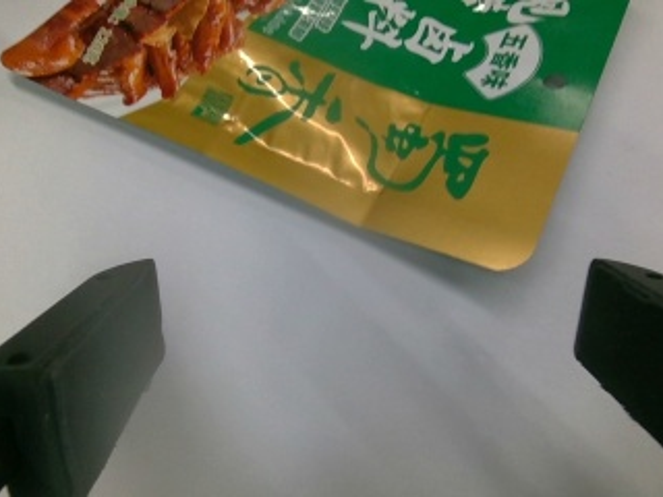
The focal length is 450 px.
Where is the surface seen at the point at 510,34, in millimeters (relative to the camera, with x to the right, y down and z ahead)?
(70, -84, 175)

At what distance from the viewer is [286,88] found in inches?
6.79

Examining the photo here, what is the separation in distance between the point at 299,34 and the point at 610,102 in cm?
12.3

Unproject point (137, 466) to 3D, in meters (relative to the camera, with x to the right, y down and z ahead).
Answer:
(-0.055, 0.062, 0.127)

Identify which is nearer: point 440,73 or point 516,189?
point 516,189

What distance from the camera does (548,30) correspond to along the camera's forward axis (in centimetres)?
17.3

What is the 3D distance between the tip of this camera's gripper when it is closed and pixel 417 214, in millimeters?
43

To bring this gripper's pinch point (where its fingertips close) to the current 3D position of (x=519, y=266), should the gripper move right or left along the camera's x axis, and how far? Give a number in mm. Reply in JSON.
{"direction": "right", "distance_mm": 46}

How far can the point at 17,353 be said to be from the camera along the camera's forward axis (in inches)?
2.36

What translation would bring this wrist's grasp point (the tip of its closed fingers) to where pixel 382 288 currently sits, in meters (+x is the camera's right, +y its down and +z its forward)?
(0.008, 0.006, 0.031)

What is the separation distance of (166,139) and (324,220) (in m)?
0.073

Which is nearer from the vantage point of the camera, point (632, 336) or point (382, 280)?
point (632, 336)

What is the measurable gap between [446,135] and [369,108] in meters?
0.031

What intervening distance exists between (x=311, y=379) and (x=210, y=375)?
0.031 metres

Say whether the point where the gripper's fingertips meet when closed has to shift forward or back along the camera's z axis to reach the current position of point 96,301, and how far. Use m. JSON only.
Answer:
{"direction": "back", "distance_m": 0.039}

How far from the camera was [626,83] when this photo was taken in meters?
0.173

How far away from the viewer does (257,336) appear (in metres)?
0.140

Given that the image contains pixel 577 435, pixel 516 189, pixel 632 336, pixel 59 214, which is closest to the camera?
pixel 632 336

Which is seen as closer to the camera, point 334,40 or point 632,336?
point 632,336

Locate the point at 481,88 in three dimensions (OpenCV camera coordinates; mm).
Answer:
(55, -59, 166)

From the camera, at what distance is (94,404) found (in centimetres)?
6.7

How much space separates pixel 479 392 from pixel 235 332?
2.94 inches

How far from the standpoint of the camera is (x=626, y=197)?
0.498 ft

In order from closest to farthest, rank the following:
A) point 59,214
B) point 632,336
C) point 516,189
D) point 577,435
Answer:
point 632,336, point 577,435, point 516,189, point 59,214

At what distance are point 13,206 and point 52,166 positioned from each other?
2.1cm

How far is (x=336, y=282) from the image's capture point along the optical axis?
145 mm

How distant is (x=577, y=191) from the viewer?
154 millimetres
